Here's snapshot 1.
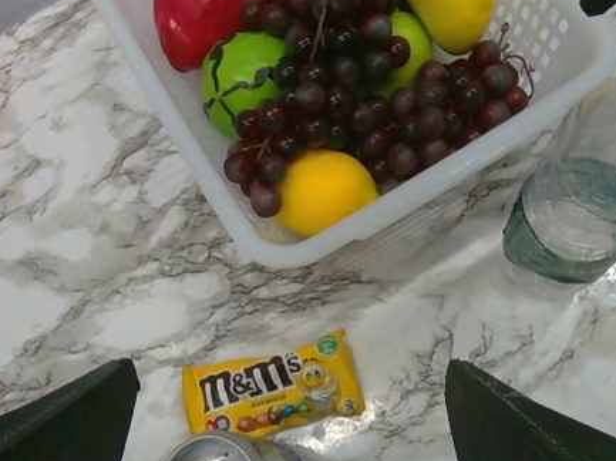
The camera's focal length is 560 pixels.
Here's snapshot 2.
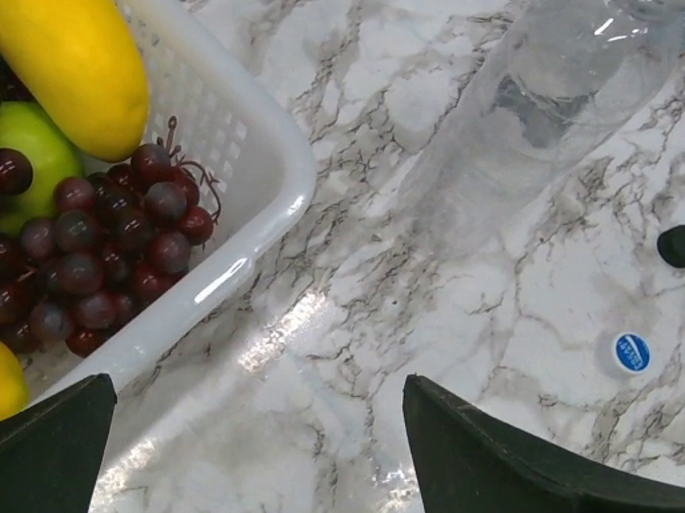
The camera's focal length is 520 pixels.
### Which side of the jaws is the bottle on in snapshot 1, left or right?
right

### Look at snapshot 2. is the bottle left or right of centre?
right

